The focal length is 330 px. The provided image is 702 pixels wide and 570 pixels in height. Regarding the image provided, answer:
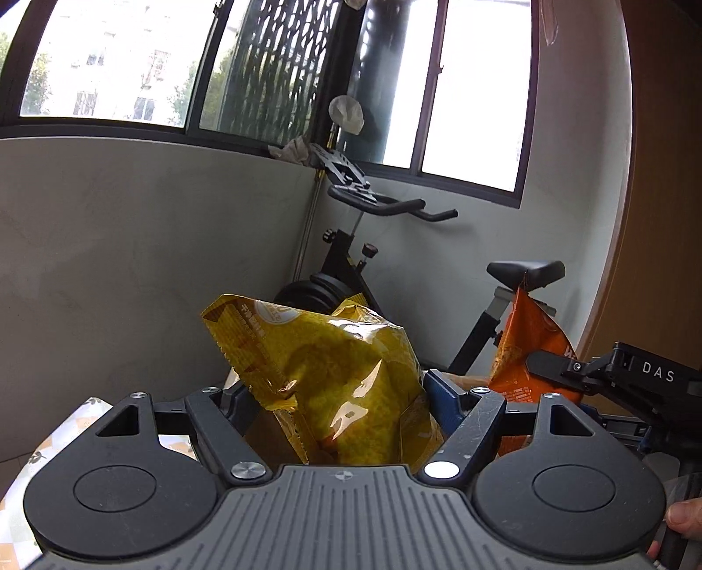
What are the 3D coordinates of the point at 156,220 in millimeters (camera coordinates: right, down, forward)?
(-610, -239, 909)

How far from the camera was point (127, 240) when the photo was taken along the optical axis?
84.1cm

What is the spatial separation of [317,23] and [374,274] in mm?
1458

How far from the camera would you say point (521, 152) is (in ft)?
3.630

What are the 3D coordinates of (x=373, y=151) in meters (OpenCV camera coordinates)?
(0.128, -0.701, 1.496)

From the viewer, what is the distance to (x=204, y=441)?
0.228ft

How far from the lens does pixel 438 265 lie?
124.3 centimetres

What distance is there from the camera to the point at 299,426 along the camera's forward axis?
3.89 inches

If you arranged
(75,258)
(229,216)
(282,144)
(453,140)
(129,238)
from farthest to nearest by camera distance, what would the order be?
(282,144) → (453,140) → (229,216) → (129,238) → (75,258)

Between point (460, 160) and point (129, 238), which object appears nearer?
point (129, 238)

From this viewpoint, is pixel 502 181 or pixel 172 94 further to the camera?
pixel 502 181

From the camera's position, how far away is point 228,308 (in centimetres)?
10.1

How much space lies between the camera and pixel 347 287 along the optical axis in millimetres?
1182

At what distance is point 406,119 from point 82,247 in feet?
4.657

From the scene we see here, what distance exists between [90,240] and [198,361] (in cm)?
65.7

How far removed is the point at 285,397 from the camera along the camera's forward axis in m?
0.103

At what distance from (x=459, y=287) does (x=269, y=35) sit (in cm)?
146.5

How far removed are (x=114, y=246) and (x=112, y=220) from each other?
78mm

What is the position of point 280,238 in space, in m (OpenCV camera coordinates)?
(-0.292, -0.248, 1.409)

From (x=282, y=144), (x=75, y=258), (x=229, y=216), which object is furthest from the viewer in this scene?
(x=282, y=144)

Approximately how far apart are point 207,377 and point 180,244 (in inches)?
23.24

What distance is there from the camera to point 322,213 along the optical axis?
1.494 meters

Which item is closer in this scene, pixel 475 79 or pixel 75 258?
pixel 75 258
